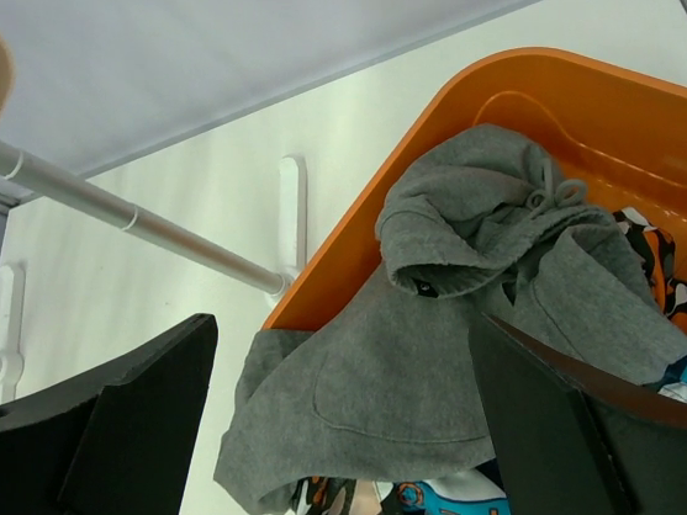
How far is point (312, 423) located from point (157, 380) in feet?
0.68

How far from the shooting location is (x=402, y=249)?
0.31 m

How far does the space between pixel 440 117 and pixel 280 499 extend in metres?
0.32

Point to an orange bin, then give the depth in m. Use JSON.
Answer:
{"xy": [588, 96], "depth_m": 0.389}

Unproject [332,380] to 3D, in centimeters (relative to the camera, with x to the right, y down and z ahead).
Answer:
(-0.7, 8.1, 31.7)

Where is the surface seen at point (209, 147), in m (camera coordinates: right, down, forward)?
(-0.210, -0.172, 0.756)

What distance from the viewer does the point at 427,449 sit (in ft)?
0.91

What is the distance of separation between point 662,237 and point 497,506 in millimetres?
268

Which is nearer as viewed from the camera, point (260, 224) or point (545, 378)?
point (545, 378)

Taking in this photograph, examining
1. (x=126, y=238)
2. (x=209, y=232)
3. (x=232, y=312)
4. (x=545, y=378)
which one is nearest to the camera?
(x=545, y=378)

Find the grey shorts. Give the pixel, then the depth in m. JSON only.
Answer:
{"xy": [440, 367], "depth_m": 0.329}

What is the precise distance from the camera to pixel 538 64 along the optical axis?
39.2 cm

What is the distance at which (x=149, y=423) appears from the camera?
0.328ft

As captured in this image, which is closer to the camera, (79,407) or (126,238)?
(79,407)

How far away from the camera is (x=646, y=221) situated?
427 millimetres

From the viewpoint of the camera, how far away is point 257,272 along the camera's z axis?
51.6 centimetres

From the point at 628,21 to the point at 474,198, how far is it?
366 millimetres

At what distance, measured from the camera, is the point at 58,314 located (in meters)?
0.77

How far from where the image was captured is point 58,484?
0.07 m
